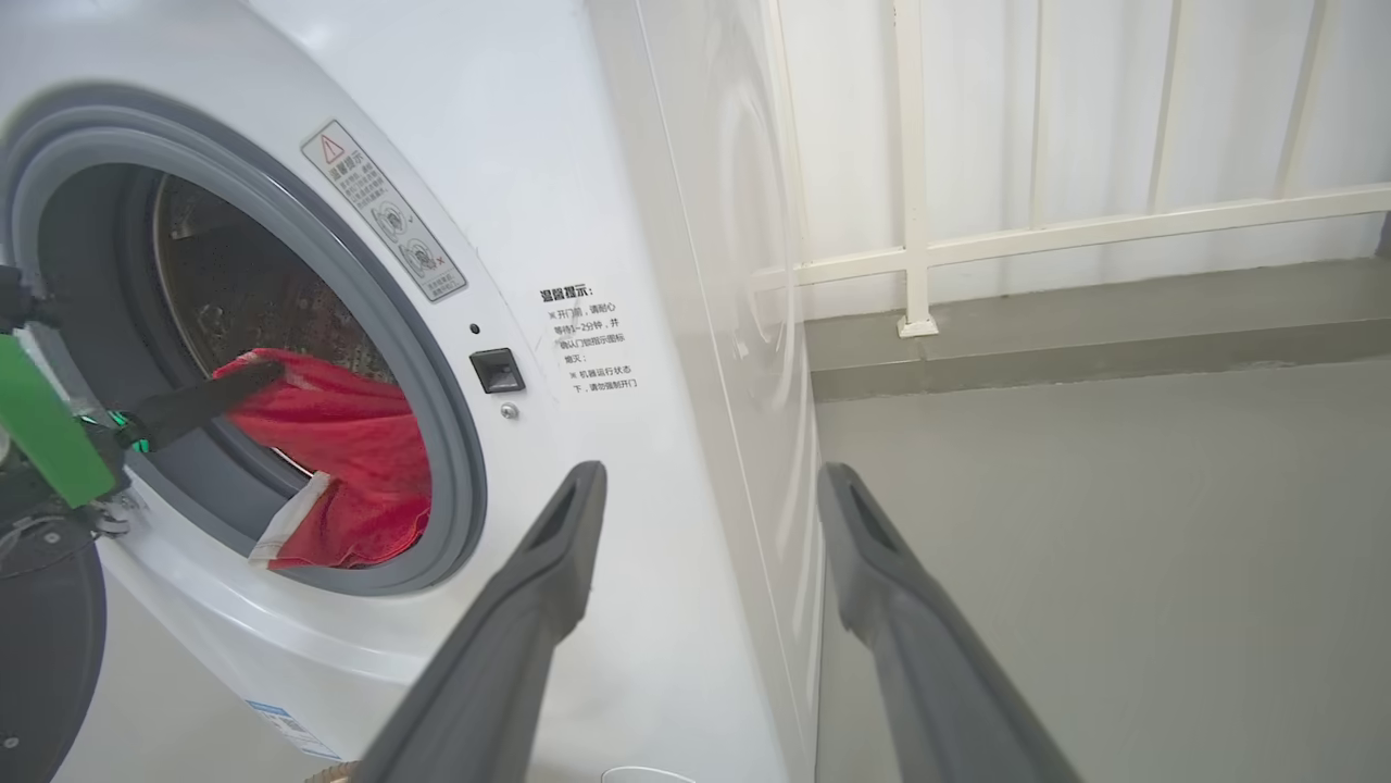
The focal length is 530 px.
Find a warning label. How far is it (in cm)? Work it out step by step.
Location: (330, 150)
Edge pixels: (317, 132), (453, 290)
Apparent size = √((453 − 317)² + (290 − 132)²) = 208 px
True size ≈ 8.4 cm
Distance = focal length × true size ÷ apparent size = 530 × 8.4 ÷ 208 = 21.4 cm
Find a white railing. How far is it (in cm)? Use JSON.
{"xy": [925, 253], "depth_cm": 93.9}
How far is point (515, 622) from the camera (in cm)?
6.8
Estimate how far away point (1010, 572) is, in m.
0.633
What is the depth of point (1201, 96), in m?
0.766
